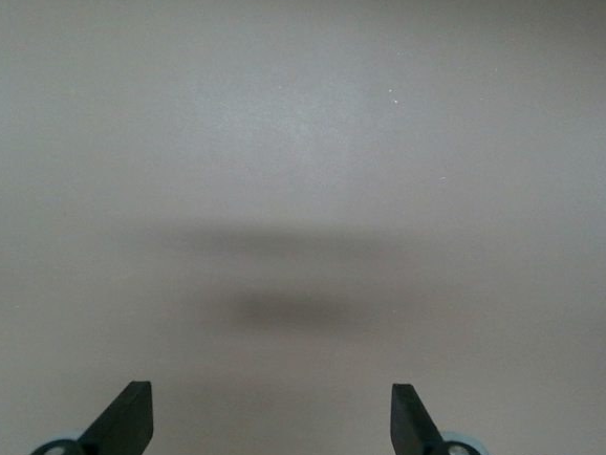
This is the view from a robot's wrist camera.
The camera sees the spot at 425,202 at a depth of 454 millimeters.
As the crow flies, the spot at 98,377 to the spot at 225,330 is 165 millimeters.
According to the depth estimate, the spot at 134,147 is 438 millimeters from the camera.
